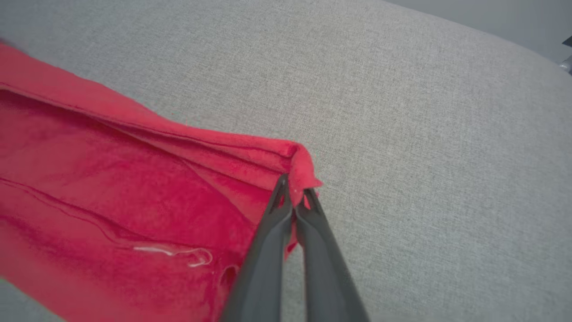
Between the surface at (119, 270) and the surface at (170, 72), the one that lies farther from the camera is the surface at (170, 72).
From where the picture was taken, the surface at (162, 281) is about 14.2 cm away.
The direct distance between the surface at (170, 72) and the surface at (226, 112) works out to 7.0 cm.
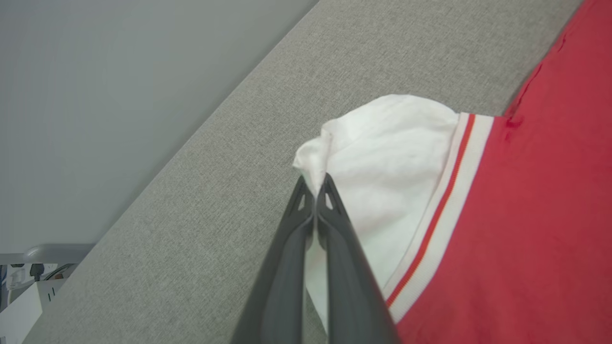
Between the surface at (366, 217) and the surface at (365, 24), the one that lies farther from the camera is the surface at (365, 24).
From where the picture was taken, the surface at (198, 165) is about 19.4 cm away.
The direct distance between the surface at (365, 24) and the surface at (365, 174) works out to 14.6 cm.
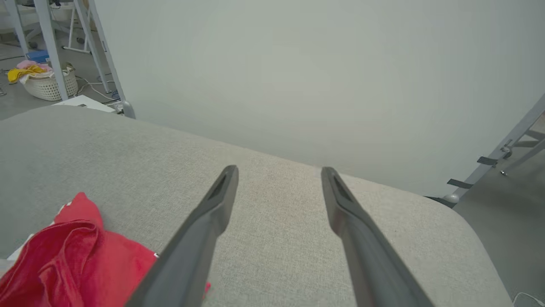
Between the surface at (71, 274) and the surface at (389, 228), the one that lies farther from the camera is the surface at (389, 228).
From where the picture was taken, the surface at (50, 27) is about 88.8 cm away.
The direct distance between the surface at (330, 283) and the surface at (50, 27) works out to 145.5 cm.
